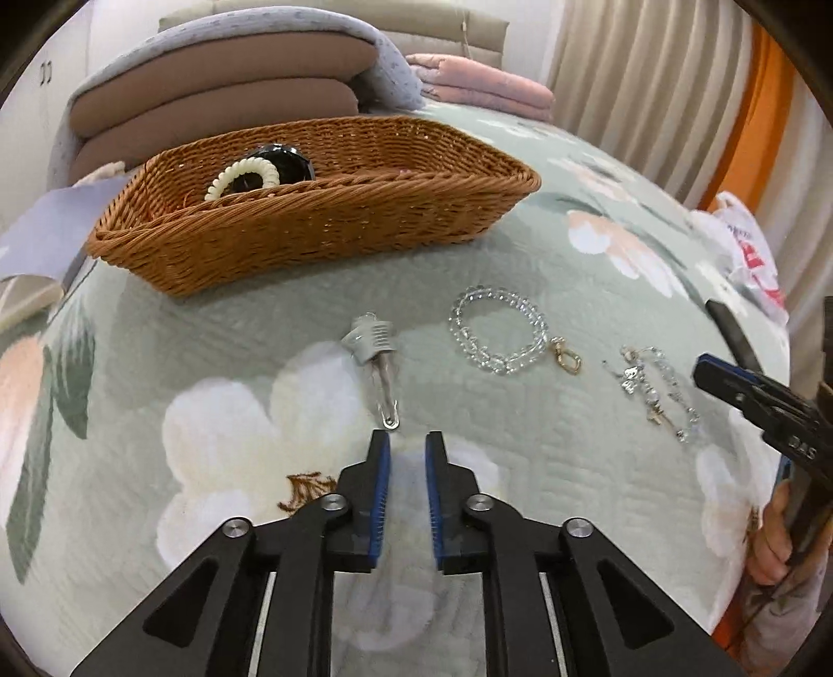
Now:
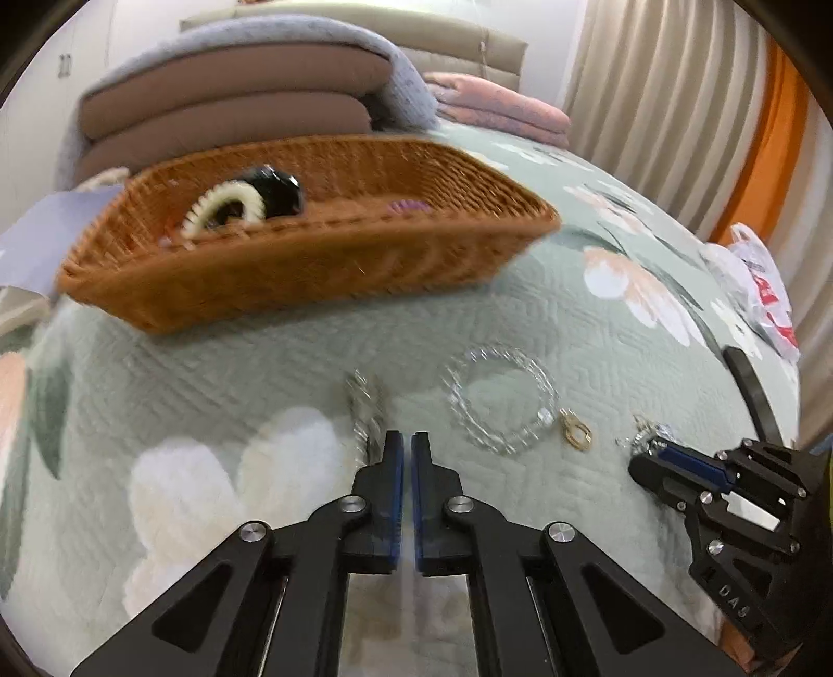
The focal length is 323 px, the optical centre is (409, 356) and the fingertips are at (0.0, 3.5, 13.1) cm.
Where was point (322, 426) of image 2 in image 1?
[343, 357]
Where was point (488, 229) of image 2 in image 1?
[479, 187]
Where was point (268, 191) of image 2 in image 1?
[279, 164]
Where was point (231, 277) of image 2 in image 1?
[255, 233]
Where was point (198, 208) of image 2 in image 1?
[215, 181]
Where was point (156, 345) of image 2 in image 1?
[180, 305]
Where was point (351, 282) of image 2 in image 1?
[360, 239]
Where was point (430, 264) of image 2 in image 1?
[430, 221]
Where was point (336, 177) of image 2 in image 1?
[335, 154]
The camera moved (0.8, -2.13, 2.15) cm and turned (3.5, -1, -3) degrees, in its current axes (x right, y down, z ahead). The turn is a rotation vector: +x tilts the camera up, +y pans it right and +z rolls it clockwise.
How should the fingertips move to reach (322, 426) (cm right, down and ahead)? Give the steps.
In image 1: (343, 357)
Lens distortion: small
Without the rotation = (343, 357) rotated by (-3.5, 1, 3) degrees = (348, 373)
Parallax in y = 373 - 426 = -53 px
Pixels from centre = 373 - 356 = 17 px
Depth = (focal length · move down - pixels from centre · move ahead) / parallax = (323 · (-2.13) - 17 · 2.15) / (-53) = (-687.99 - 36.55) / (-53) = -724.54 / (-53) = 13.7 cm
Right of the camera ≈ -3.9 cm
Down from the camera ≈ 3.1 cm
Offset = (right, down, depth) - fingertips = (-3.9, 3.1, 13.7) - (0.0, 3.5, 13.1) = (-3.9, -0.4, 0.6) cm
Is that point where the fingertips would close? maybe
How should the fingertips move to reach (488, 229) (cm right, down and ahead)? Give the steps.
In image 1: (479, 187)
Lens distortion: too large to triangulate
Depth ≈ 14.2 cm
Right of the camera ≈ 3.7 cm
Down from the camera ≈ -6.1 cm
Offset = (right, down, depth) - fingertips = (3.7, -6.1, 14.2) - (0.0, 3.5, 13.1) = (3.7, -9.6, 1.1) cm
Is that point where the fingertips would close? no
